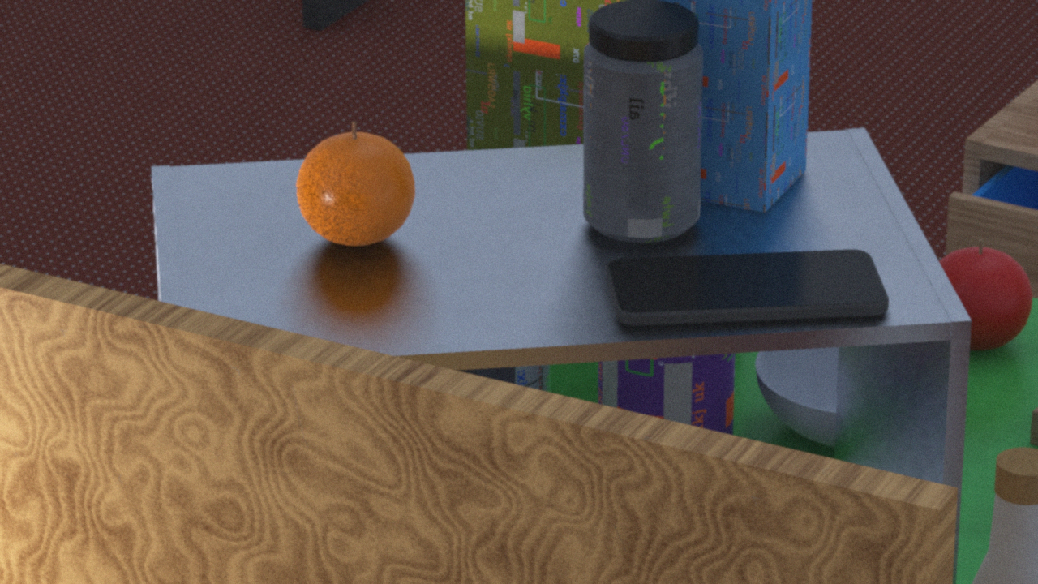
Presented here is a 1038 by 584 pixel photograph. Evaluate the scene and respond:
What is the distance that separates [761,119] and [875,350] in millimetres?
178

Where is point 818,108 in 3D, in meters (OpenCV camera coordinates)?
(0.439, -0.269, 5.065)

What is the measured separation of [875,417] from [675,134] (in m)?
0.25

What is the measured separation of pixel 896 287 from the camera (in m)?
1.90

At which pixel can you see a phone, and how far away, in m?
[745,287], 1.886 m

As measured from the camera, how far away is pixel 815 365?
7.583 ft

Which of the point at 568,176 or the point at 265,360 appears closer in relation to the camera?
the point at 265,360

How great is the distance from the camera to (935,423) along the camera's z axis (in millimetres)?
1916

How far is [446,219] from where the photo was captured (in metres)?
1.99

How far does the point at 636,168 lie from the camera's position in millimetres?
1932

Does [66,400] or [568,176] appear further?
[568,176]

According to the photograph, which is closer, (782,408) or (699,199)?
(699,199)

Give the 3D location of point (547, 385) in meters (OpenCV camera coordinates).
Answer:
(0.019, 0.062, 2.268)

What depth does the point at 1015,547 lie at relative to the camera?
175.4 cm

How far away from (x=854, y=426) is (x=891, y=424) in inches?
4.22

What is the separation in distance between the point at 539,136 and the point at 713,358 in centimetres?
22.3

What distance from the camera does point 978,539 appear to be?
2141 millimetres

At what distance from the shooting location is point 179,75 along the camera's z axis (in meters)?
5.19
